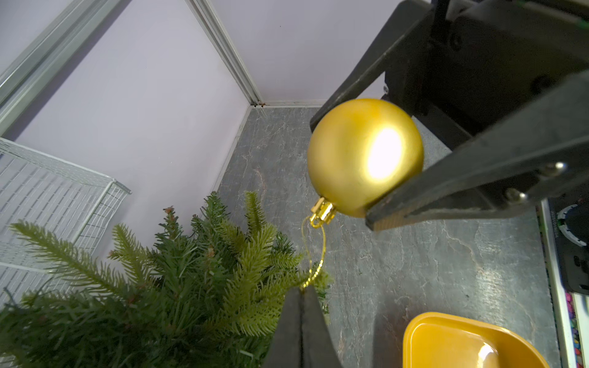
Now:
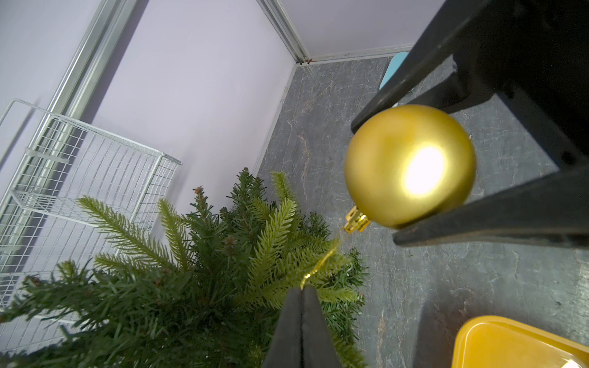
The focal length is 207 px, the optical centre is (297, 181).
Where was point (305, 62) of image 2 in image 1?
[258, 105]
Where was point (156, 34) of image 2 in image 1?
[110, 63]
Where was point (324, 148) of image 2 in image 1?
[279, 181]
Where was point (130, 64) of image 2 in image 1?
[74, 87]
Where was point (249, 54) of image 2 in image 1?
[206, 92]
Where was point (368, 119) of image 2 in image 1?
moved
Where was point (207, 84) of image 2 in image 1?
[161, 116]
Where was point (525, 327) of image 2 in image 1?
[449, 317]
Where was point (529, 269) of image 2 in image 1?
[446, 271]
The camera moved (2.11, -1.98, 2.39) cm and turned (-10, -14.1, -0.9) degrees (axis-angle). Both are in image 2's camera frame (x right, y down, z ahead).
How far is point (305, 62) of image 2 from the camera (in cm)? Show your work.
Match in image 1: (258, 105)
Lens distortion: small, but non-square pixels can throw off triangulation
Estimated depth ≈ 66.8 cm
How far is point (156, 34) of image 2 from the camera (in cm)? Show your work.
Match in image 1: (110, 63)
Lens distortion: small, but non-square pixels can throw off triangulation
Estimated depth ≈ 39.0 cm
